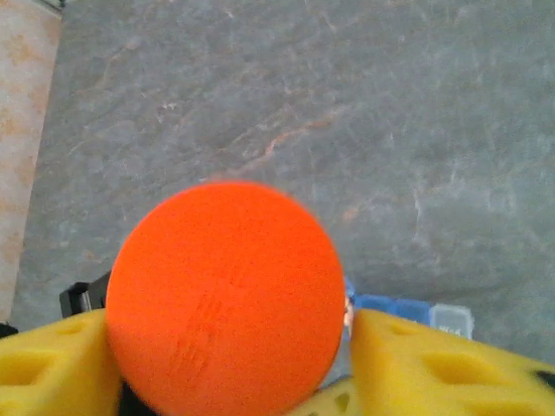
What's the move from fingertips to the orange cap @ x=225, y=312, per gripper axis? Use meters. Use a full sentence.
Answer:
To land the fingertips on the orange cap @ x=225, y=312, translate the gripper 0.003 m to the left, 0.015 m up and 0.010 m back.
